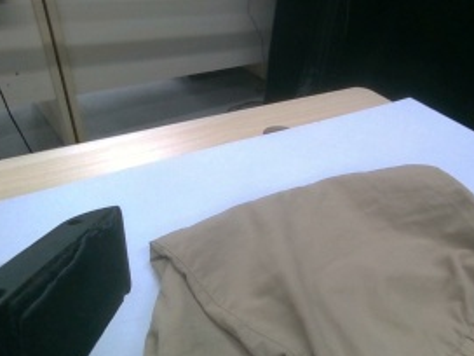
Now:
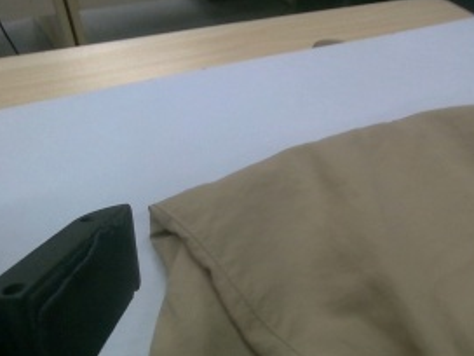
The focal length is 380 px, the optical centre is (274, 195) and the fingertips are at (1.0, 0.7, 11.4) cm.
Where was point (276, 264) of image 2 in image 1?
[224, 271]
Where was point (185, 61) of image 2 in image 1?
[170, 148]
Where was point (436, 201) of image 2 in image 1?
[327, 233]
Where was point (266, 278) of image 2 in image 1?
[218, 279]
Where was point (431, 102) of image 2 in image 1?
[340, 170]
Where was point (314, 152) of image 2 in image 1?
[252, 207]
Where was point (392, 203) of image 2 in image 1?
[299, 235]
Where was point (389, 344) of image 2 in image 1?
[284, 308]
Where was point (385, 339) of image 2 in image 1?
[282, 306]
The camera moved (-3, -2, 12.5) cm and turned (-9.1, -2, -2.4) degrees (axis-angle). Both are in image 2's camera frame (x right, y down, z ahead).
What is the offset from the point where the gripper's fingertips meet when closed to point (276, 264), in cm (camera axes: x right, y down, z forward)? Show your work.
Match in image 1: (224, 271)
Lens distortion: small
Without the rotation = (224, 271) rotated by (9.1, 2, 2.4) degrees = (236, 208)
Parallax in y = 208 - 264 = -56 px
Pixels from centre = 208 - 195 = 13 px
Depth = (focal length · move down - pixels from centre · move ahead) / parallax = (380 · (-2) - 13 · 12.5) / (-56) = (-760 - 162.5) / (-56) = -922.5 / (-56) = 16.5 cm
Right of the camera = (x - centre x) · depth / focal length = (276 - 274) · 16.5 / 380 = 0.1 cm
Down from the camera = (y - centre y) · depth / focal length = (264 - 195) · 16.5 / 380 = 3.0 cm
Offset = (right, down, depth) - fingertips = (0.1, 3.0, 16.5) - (1.0, 0.7, 11.4) = (-0.9, 2.3, 5.1) cm
If I closed now, would that point be between the fingertips? no
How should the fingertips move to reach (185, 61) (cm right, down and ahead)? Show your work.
Match in image 1: (170, 148)
Lens distortion: small, but there's too little parallax to triangulate reliably
Depth by eye ≈ 32.2 cm
Right of the camera = (x - centre x) · depth / focal length = (185 - 274) · 32.2 / 380 = -7.5 cm
Down from the camera = (y - centre y) · depth / focal length = (61 - 195) · 32.2 / 380 = -11.4 cm
Offset = (right, down, depth) - fingertips = (-7.5, -11.4, 32.2) - (1.0, 0.7, 11.4) = (-8.5, -12.1, 20.8) cm
If I closed now, would that point be between the fingertips? no
